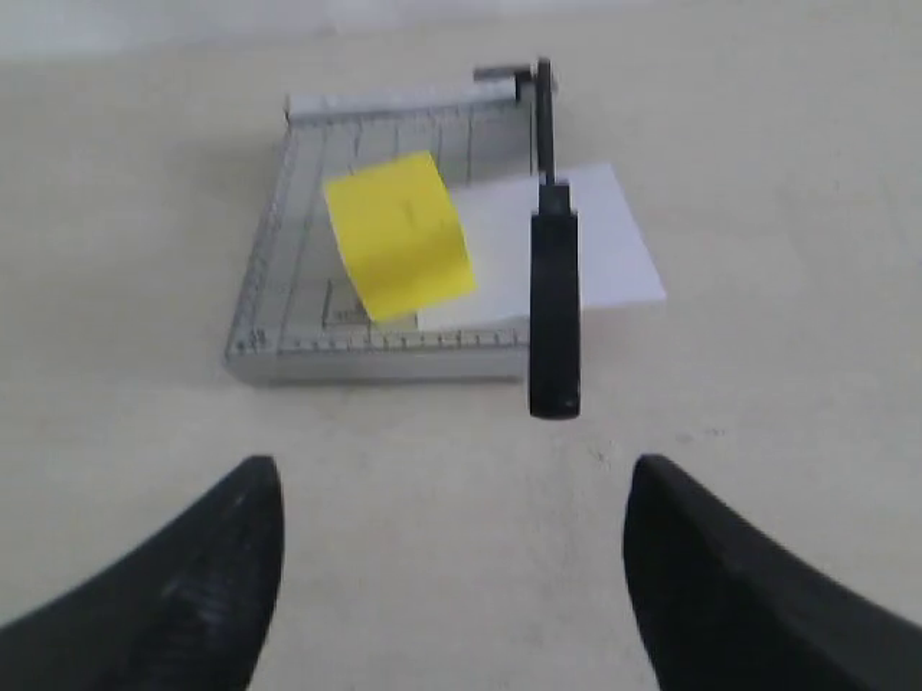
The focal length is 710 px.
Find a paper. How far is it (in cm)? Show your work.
Pixel: (398, 231)
Edge pixels: (376, 166), (423, 307)
Apparent span = √((423 − 376)² + (307 − 166)²) = 149 px
Actual span ≈ 7.8 cm
Depth = focal length × actual span / apparent span = 710 × 7.8 / 149 = 37.2 cm
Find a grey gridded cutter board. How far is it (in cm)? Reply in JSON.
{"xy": [303, 327], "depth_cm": 39.3}
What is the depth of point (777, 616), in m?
0.07
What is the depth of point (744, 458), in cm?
35.6
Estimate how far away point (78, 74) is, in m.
0.64
